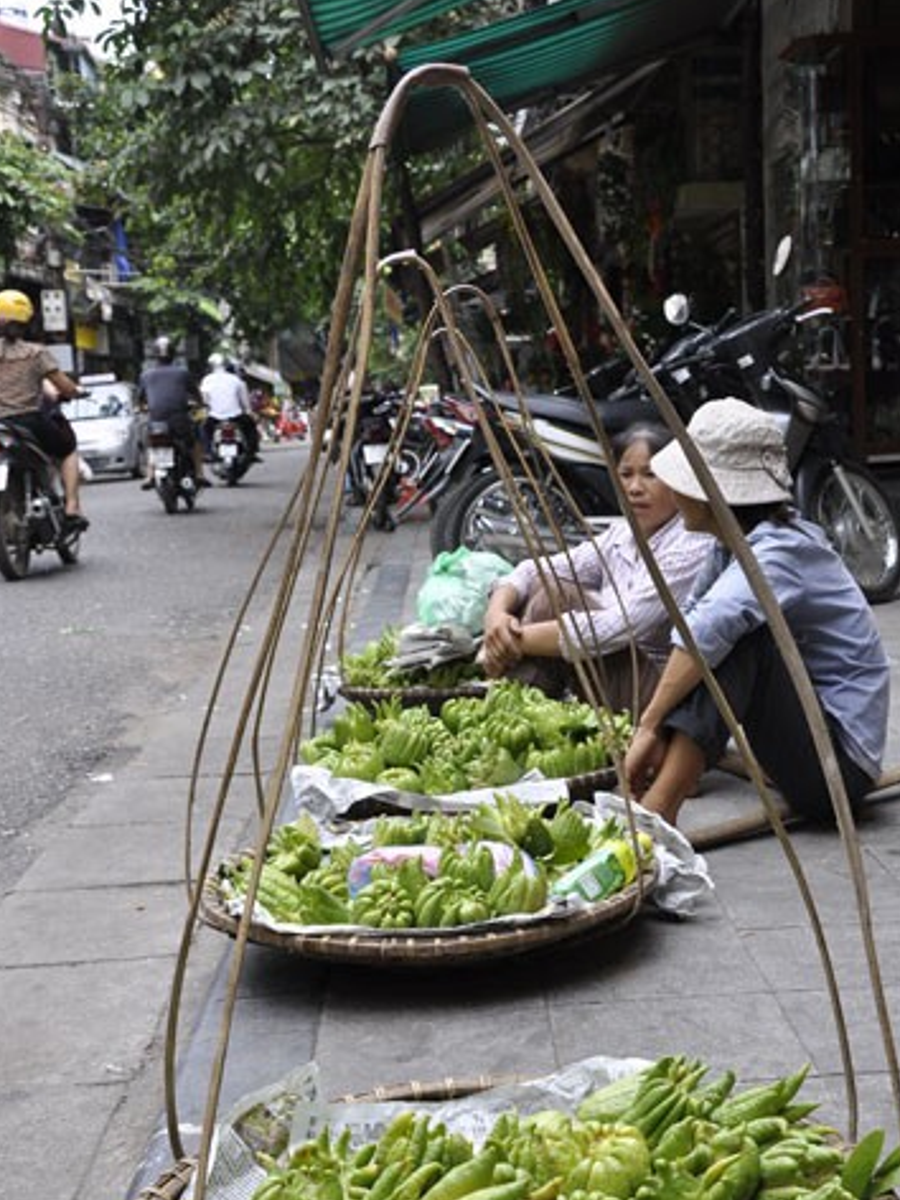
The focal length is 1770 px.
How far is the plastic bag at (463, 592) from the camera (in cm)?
589.5
